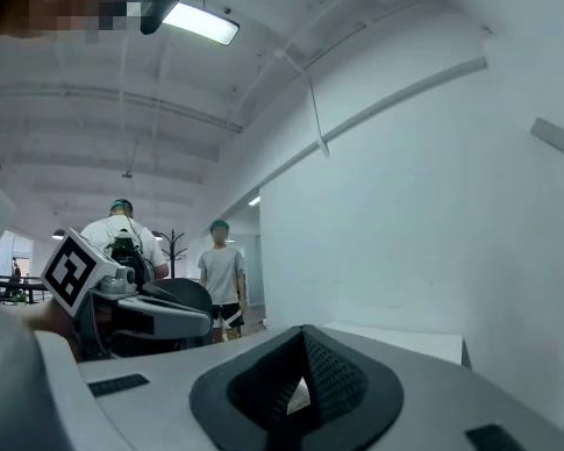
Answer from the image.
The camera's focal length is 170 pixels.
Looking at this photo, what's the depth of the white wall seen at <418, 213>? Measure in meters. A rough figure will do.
The estimated depth of the white wall seen at <418, 213> from the camera is 0.8 m.
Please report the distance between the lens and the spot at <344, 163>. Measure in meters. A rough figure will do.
In camera coordinates, the spot at <344, 163> has a depth of 1.2 m.
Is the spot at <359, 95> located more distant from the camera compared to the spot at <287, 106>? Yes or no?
No.
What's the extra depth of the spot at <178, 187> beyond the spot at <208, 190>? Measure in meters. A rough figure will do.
From the camera, the spot at <178, 187> is more distant than the spot at <208, 190> by 0.7 m.
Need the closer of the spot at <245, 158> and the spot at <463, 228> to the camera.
The nearer to the camera, of the spot at <245, 158> and the spot at <463, 228>, is the spot at <463, 228>.
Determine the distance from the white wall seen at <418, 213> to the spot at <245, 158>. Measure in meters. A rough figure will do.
The segment joining the white wall seen at <418, 213> and the spot at <245, 158> has a length of 2.3 m.
